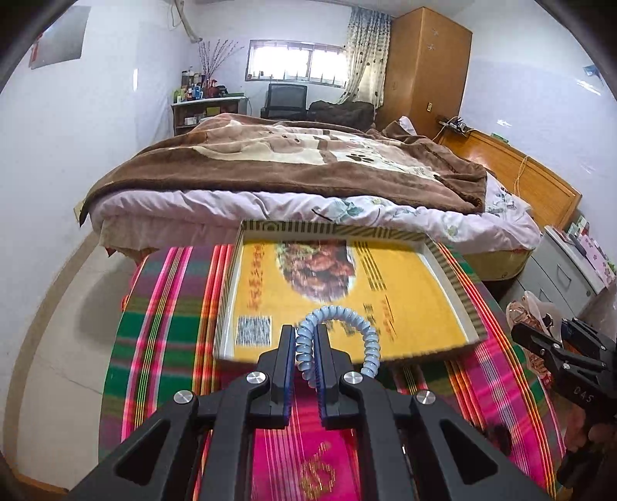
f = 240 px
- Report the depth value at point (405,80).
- 152 cm
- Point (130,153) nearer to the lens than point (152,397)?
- no
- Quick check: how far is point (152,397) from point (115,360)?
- 7 cm
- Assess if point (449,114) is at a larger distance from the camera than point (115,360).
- yes
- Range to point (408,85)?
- 150 cm
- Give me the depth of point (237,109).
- 194 cm
